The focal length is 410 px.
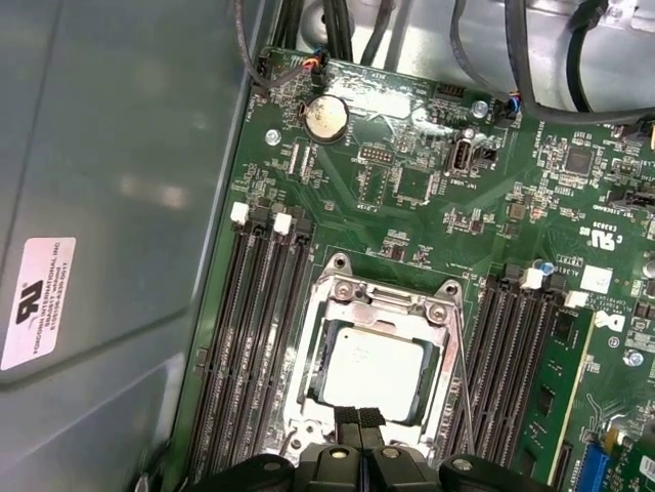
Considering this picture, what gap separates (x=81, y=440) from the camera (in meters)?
0.130

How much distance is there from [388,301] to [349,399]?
0.050 metres

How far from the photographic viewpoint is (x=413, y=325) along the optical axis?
0.629 ft

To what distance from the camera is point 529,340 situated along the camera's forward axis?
19.1 cm

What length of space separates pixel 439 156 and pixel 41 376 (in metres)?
0.176

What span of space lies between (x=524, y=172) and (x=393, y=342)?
0.337 feet

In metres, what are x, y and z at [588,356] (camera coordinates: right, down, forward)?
(0.128, 0.051, 0.195)

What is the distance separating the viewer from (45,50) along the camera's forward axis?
0.257ft

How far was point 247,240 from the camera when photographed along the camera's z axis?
0.196m

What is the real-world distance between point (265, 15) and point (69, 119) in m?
0.140

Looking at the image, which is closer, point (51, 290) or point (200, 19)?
point (51, 290)

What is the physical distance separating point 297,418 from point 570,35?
235 mm

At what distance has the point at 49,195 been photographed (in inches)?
3.50

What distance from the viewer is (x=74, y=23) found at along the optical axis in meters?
0.084

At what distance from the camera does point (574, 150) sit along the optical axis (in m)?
0.191

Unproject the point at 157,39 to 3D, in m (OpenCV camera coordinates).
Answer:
(-0.049, -0.061, 0.116)

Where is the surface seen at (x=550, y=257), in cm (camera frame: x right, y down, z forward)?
(10.8, 0.3, 19.4)

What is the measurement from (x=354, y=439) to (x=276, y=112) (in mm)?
150

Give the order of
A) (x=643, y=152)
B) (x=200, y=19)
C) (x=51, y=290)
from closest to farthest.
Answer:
(x=51, y=290) → (x=200, y=19) → (x=643, y=152)

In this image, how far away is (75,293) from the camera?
0.348 feet

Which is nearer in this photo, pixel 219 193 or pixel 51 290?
pixel 51 290

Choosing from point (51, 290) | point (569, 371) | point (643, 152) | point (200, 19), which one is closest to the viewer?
point (51, 290)

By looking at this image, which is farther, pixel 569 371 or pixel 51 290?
pixel 569 371
